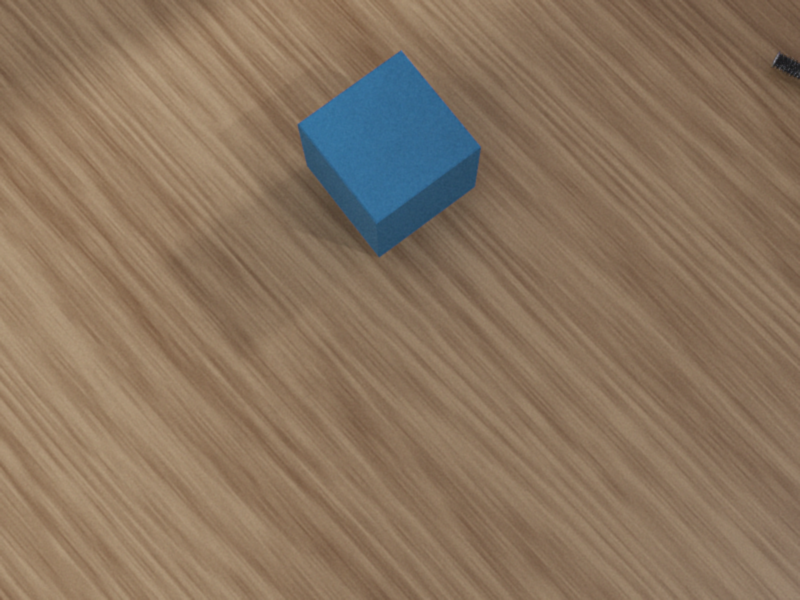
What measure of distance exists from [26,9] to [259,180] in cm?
7.8

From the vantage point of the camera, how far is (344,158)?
30.6 centimetres

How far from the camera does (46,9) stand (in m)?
0.349

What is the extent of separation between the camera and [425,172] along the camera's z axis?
30.6cm

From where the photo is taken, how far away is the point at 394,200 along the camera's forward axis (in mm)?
304

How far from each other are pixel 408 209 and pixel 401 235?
0.018 metres

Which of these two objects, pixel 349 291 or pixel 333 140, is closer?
pixel 333 140

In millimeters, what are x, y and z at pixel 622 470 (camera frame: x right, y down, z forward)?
(54, 41, 320)

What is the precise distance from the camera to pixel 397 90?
1.018ft

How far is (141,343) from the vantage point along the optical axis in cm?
32.8

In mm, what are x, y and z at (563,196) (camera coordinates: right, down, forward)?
(41, -26, 336)

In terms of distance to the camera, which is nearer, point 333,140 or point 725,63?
point 333,140

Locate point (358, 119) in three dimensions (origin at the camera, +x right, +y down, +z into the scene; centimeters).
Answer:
(-1.0, -4.2, 30.9)

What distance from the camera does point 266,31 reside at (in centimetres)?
34.7

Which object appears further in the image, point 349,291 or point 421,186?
point 349,291

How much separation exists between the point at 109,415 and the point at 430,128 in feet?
0.343

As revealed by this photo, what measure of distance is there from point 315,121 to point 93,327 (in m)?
0.077

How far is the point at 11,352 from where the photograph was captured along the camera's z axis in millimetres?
328

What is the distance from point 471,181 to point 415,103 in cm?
2.9

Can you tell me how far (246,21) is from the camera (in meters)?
0.347

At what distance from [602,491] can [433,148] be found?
92mm
